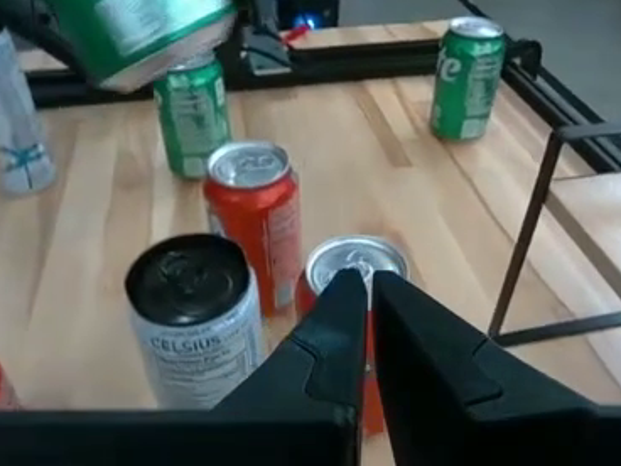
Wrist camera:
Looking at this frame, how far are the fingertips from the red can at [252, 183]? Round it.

25 cm

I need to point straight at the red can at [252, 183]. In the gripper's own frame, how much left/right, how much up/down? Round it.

left by 6 cm, down by 6 cm

